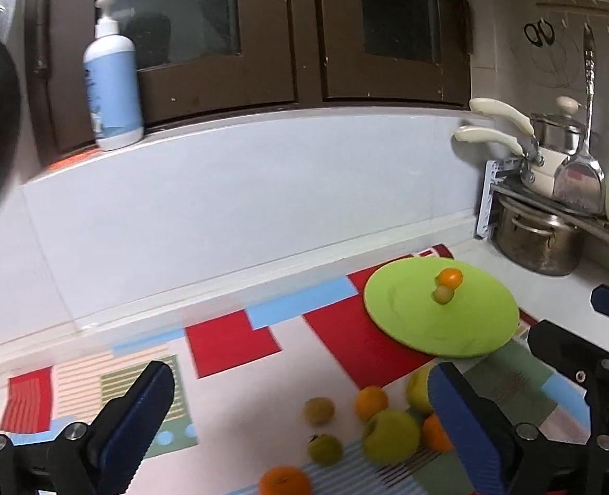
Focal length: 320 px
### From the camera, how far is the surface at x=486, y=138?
Depth: 45.5 cm.

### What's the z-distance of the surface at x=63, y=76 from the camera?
Approximately 27.2 cm.

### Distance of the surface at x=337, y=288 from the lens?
About 45.5 cm from the camera.

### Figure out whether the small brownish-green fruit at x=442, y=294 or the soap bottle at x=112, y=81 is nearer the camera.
The soap bottle.

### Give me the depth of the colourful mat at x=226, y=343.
Roughly 37.3 cm.

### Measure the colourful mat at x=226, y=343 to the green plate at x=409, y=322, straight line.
Around 23.2 cm.

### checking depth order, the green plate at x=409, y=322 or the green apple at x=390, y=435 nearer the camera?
Closer: the green apple

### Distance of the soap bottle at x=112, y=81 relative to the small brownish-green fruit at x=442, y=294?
Somewhere around 48.7 cm.

